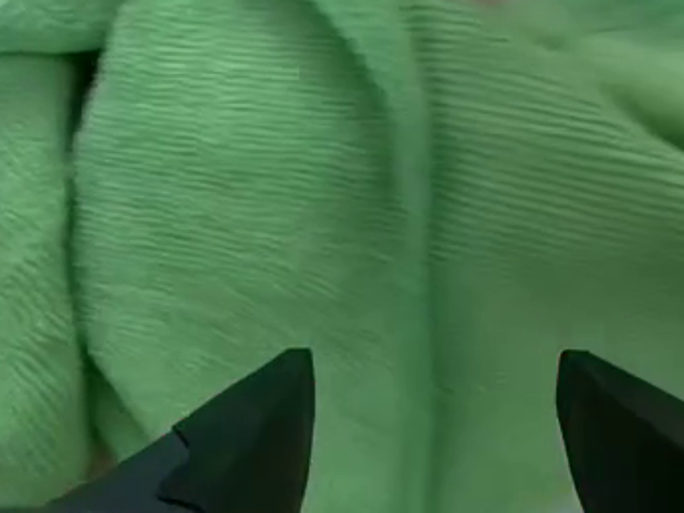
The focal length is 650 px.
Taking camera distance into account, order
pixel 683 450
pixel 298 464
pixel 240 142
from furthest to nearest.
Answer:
1. pixel 240 142
2. pixel 298 464
3. pixel 683 450

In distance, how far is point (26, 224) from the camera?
0.448 feet

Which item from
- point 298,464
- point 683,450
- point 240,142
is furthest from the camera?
point 240,142

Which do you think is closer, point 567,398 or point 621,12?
point 567,398

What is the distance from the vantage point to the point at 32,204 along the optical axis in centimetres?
13.7

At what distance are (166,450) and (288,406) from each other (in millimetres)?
19

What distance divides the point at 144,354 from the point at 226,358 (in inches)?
0.70

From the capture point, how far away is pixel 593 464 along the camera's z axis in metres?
0.089

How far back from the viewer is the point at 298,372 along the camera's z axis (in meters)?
0.094

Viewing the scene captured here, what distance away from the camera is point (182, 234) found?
0.136 metres

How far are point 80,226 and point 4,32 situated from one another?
1.60 inches

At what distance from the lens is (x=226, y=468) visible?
0.066 m

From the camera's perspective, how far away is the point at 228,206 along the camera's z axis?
13.4 centimetres

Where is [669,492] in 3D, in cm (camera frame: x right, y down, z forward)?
(3.7, 2.7, 7.0)

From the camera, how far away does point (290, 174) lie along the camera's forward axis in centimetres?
13.1

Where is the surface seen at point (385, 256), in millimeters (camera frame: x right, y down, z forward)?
(9, 0, 133)

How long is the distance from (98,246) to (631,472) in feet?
0.366

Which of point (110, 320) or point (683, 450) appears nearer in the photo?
point (683, 450)

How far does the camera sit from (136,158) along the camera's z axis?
136 mm

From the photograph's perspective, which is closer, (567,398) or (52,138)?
(567,398)

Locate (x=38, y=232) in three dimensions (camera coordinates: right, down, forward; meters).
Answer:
(-0.062, -0.005, 0.137)

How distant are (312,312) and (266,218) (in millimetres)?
22
